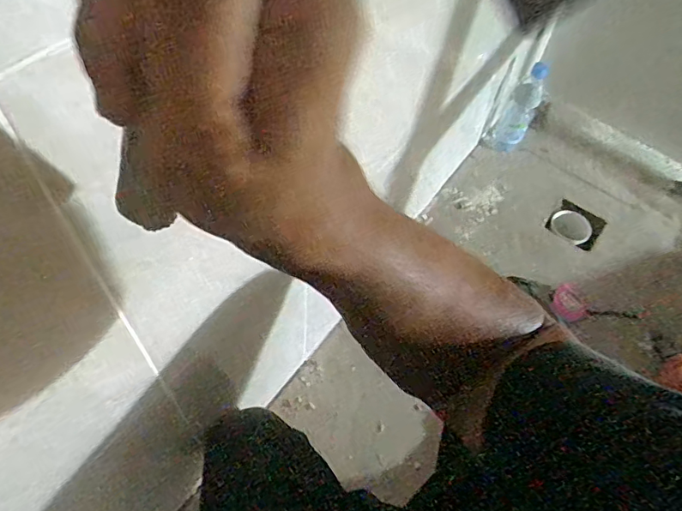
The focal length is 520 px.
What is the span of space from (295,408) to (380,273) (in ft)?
2.522

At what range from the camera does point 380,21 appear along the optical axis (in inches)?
26.50

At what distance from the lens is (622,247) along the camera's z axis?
122.6 centimetres

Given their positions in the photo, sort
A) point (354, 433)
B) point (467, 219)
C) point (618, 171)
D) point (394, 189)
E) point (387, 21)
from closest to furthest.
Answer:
point (387, 21) → point (394, 189) → point (354, 433) → point (467, 219) → point (618, 171)

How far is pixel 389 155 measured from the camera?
790 millimetres

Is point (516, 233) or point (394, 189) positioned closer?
point (394, 189)

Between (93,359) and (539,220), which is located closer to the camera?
(93,359)

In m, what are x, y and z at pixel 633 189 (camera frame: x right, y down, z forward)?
(0.724, -0.164, 1.281)

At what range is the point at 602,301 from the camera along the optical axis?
4.042 feet

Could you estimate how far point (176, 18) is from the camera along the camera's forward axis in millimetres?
129

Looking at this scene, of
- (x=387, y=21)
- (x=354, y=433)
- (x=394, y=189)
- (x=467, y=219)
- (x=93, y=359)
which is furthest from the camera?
(x=467, y=219)

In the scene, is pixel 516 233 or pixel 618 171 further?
pixel 618 171

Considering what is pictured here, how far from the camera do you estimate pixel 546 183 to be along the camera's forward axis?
1.236 metres

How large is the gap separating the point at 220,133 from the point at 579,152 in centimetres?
134.9

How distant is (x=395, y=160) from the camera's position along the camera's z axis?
806mm

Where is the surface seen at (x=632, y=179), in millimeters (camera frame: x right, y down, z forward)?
(737, -192, 1307)

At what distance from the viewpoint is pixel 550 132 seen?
128.2 centimetres

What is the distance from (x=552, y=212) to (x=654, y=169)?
0.385 m

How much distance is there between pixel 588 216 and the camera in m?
1.213

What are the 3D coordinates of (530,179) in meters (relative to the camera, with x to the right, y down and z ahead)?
(0.450, -0.180, 1.230)

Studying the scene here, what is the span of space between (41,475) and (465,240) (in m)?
0.932

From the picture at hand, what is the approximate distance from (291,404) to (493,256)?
0.564 metres

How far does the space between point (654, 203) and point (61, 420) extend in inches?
51.86
